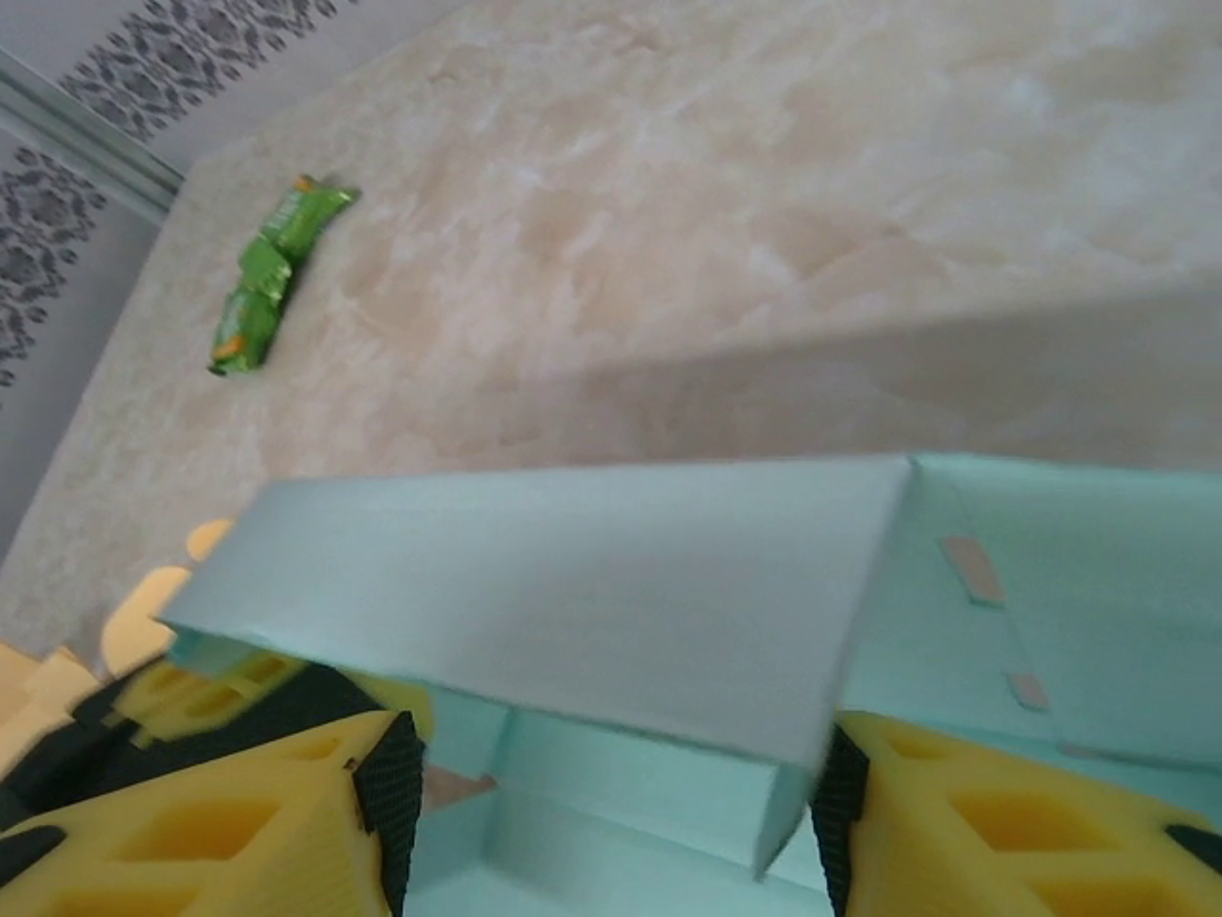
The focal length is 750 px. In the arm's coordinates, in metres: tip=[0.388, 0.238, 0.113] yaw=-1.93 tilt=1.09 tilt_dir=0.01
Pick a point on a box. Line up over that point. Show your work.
Box: pixel (573, 593)
Where the gripper would land: (616, 750)
Gap right in the image ≈ 0.000 m
Gap up in the image ≈ 0.018 m
Image right, in the arm's axes = (cos(yaw), sin(yaw)) = (cos(-1.93), sin(-1.93)) = (-0.352, -0.936)
Image up, in the arm's axes = (-sin(yaw), cos(yaw)) = (0.936, -0.352)
Move = gap right * image right + gap up * image up = 0.000 * (-0.352, -0.936) + 0.018 * (0.936, -0.352) = (0.017, -0.006) m
Goal = tip + move = (0.388, 0.238) + (0.017, -0.006) = (0.405, 0.232) m
Distance to move = sqrt(0.017^2 + (-0.006)^2) = 0.018 m
Lined up already (within 0.02 m)? 0.018 < 0.02, so yes
